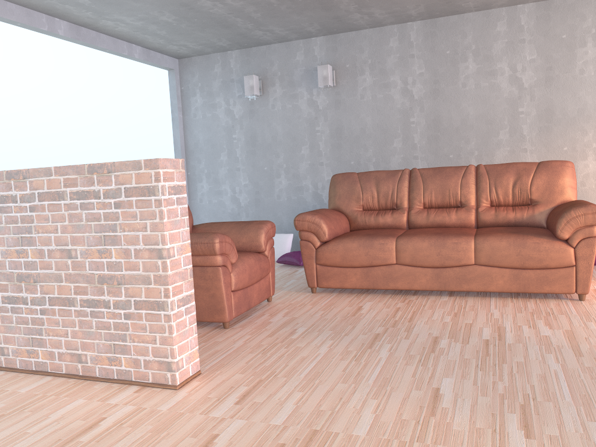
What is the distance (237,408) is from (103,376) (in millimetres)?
791

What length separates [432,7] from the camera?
16.1 feet

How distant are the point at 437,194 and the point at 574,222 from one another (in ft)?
3.94

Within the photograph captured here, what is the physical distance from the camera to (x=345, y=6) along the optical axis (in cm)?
472

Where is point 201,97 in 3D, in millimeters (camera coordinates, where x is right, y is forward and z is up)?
(-1173, 6284, 1534)

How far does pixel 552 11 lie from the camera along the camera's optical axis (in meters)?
4.87

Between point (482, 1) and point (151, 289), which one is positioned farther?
point (482, 1)

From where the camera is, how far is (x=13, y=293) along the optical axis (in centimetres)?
268

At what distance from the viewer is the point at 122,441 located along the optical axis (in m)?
1.91

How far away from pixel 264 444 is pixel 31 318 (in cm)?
152

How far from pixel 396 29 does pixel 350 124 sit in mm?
1074

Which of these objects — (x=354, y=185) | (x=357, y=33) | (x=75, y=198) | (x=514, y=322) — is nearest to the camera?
(x=75, y=198)

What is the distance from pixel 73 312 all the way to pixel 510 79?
14.6 feet

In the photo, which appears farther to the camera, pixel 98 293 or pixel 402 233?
pixel 402 233

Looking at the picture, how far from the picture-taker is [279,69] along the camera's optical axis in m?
5.90

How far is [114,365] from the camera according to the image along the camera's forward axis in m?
2.49

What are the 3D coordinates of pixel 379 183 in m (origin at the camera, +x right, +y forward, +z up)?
(0.73, 4.61, 0.36)

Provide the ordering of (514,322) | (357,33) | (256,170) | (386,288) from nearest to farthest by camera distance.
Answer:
(514,322), (386,288), (357,33), (256,170)

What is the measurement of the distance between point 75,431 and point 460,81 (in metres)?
4.65

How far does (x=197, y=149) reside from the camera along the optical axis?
6382 mm

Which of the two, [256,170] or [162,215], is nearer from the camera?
[162,215]

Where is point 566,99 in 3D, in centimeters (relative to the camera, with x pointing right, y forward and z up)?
(255, 491, 118)

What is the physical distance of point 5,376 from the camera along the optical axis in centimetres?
267
